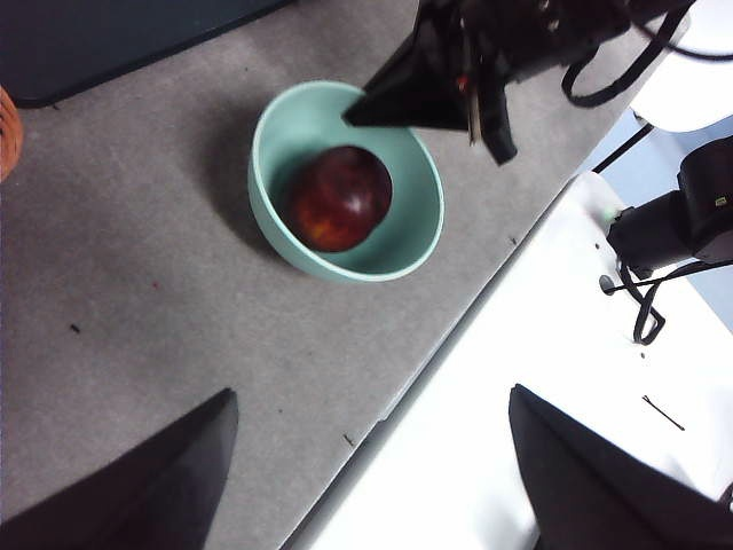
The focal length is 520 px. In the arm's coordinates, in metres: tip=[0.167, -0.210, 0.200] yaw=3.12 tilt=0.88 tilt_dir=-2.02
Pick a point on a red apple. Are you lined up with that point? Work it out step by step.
Red apple: at (337, 197)
Spot straight below the gripper: (221, 459)
Gap right in the image: about 0.035 m
Gap up in the image: about 0.135 m
Image right, in the arm's axes = (cos(yaw), sin(yaw)) = (cos(3.12), sin(3.12)) = (-1.000, 0.022)
Image up, in the arm's axes = (-sin(yaw), cos(yaw)) = (-0.022, -1.000)
Move = gap right * image right + gap up * image up = 0.035 * (-1.000, 0.022) + 0.135 * (-0.022, -1.000) = (-0.038, -0.134) m
Target = tip + move = (0.167, -0.210) + (-0.038, -0.134) = (0.129, -0.344) m
Length of the move = sqrt((-0.038)^2 + (-0.134)^2) = 0.139 m
Lined up (within 0.02 m)? 0.139 >= 0.02, so no
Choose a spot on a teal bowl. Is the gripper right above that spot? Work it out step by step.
Teal bowl: at (301, 125)
Spot straight below the gripper: (221, 459)
Gap right in the image: about 0.017 m
Gap up in the image: about 0.192 m
Image right, in the arm's axes = (cos(yaw), sin(yaw)) = (cos(3.12), sin(3.12)) = (-1.000, 0.022)
Image up, in the arm's axes = (-sin(yaw), cos(yaw)) = (-0.022, -1.000)
Move = gap right * image right + gap up * image up = 0.017 * (-1.000, 0.022) + 0.192 * (-0.022, -1.000) = (-0.021, -0.192) m
Target = tip + move = (0.167, -0.210) + (-0.021, -0.192) = (0.146, -0.402) m
Length of the move = sqrt((-0.021)^2 + (-0.192)^2) = 0.193 m
Lined up (within 0.02 m)? 0.193 >= 0.02, so no
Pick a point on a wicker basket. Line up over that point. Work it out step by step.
Wicker basket: at (12, 128)
Spot straight below the gripper: (221, 459)
Gap right in the image: about -0.113 m
Gap up in the image: about 0.117 m
Image right, in the arm's axes = (cos(yaw), sin(yaw)) = (cos(3.12), sin(3.12)) = (-1.000, 0.022)
Image up, in the arm's axes = (-sin(yaw), cos(yaw)) = (-0.022, -1.000)
Move = gap right * image right + gap up * image up = -0.113 * (-1.000, 0.022) + 0.117 * (-0.022, -1.000) = (0.110, -0.119) m
Target = tip + move = (0.167, -0.210) + (0.110, -0.119) = (0.277, -0.329) m
Length of the move = sqrt(0.110^2 + (-0.119)^2) = 0.162 m
Already lined up (within 0.02 m)? 0.162 >= 0.02, so no
